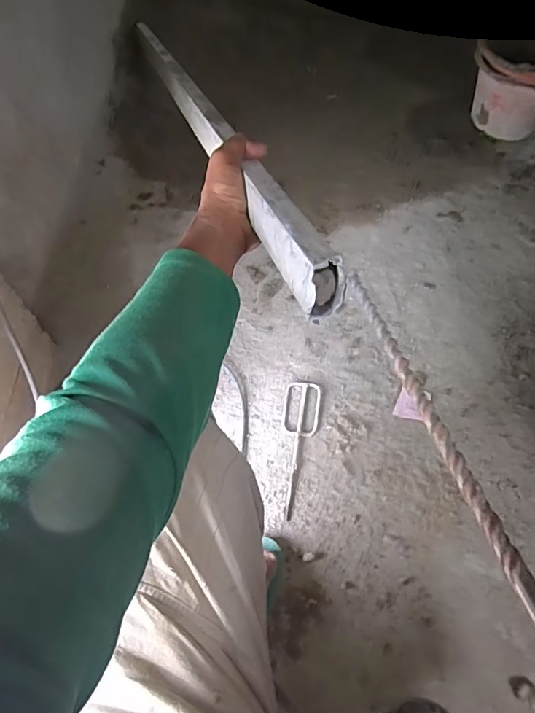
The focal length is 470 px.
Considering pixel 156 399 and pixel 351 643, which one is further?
pixel 351 643

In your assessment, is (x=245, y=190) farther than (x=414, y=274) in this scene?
No

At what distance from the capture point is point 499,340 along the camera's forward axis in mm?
912

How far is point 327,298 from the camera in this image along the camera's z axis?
1.185 ft

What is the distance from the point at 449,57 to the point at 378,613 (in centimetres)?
141.4

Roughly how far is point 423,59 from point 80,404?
1.474 meters

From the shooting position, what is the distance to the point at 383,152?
1.179m

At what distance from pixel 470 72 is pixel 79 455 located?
1464 mm

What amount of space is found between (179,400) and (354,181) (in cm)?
96.1

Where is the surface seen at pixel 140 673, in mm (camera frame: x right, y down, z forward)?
(-91, 228, 337)

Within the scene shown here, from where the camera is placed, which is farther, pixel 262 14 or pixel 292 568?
pixel 262 14

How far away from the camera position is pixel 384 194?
109.8cm

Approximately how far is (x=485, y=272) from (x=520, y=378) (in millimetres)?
245

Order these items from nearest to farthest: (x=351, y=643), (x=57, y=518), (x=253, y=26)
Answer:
(x=57, y=518), (x=351, y=643), (x=253, y=26)

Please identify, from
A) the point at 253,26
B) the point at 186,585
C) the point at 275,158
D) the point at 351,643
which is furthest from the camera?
the point at 253,26

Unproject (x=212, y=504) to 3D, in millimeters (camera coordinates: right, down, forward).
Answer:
(-45, 120, 383)

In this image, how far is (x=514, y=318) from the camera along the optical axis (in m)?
0.933

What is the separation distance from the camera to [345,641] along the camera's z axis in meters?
0.666

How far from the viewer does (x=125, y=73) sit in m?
1.362

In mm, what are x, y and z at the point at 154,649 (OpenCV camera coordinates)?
(-83, 215, 345)

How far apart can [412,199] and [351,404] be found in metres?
0.538

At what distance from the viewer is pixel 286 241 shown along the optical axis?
0.377m

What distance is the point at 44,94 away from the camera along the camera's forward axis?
939 mm
